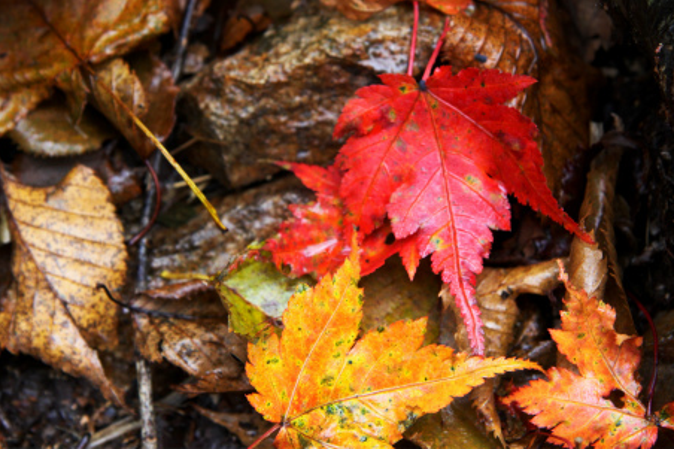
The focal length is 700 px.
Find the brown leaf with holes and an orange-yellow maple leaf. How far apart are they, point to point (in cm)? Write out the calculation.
Brown leaf with holes: pixel (61, 276), depth: about 21.3 cm
Orange-yellow maple leaf: pixel (594, 384), depth: about 16.9 cm
Offset in the image plane: about 14.7 cm
Depth offset = 21.3 - 16.9 = 4.4 cm
Distance = sqrt(offset in the image plane^2 + depth offset^2) = sqrt(14.7^2 + 4.4^2) = 15.3 cm
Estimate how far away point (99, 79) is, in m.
0.22
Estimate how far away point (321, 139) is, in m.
0.22
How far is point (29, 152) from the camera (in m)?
0.23
